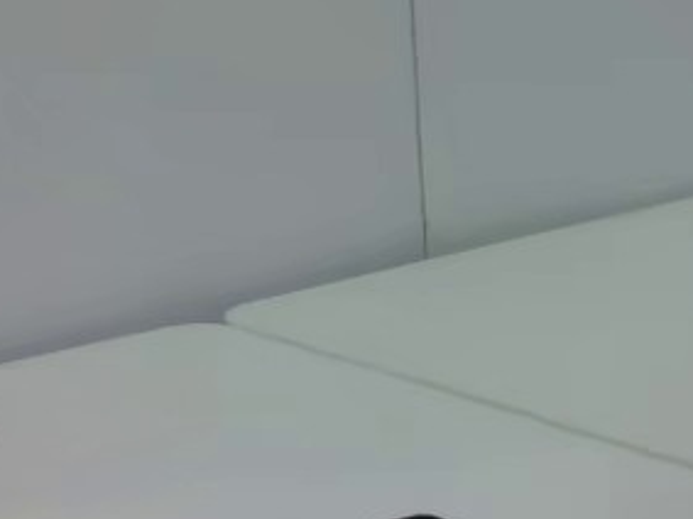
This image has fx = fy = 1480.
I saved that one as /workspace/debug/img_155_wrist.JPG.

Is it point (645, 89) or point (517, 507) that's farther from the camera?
point (645, 89)

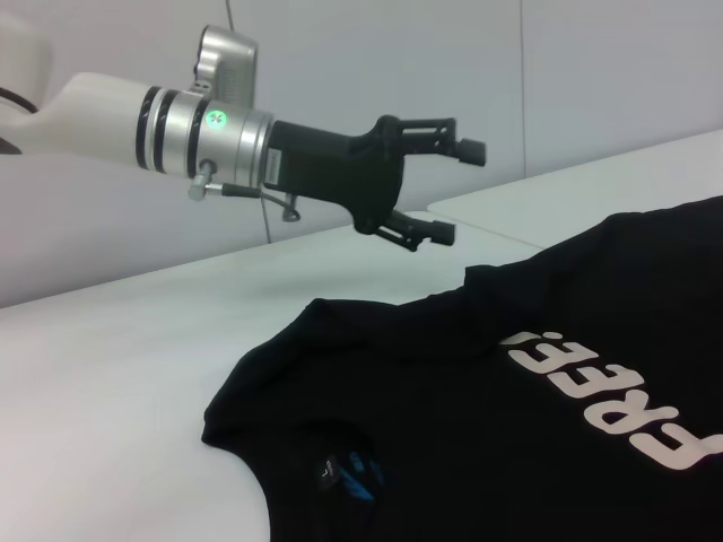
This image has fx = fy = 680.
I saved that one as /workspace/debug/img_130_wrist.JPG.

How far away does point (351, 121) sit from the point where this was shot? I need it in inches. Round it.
33 in

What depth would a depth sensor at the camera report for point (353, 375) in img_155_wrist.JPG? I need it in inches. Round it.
29 in

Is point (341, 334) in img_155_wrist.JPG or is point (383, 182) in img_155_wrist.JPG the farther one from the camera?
point (383, 182) in img_155_wrist.JPG

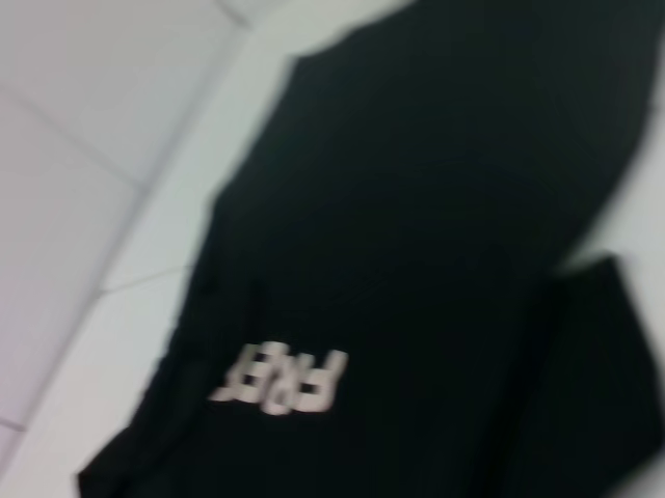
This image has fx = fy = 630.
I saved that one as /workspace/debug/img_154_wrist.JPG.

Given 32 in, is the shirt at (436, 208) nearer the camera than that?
yes

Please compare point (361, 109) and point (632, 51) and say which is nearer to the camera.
point (632, 51)

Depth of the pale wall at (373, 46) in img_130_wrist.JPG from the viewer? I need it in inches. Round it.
32 in

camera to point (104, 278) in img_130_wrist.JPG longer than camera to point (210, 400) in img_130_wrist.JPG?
yes

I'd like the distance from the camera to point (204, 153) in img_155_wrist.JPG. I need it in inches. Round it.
35 in

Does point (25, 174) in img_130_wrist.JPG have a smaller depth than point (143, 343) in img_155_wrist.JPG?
yes

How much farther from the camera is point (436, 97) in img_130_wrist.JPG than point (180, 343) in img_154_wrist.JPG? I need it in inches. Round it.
10 in

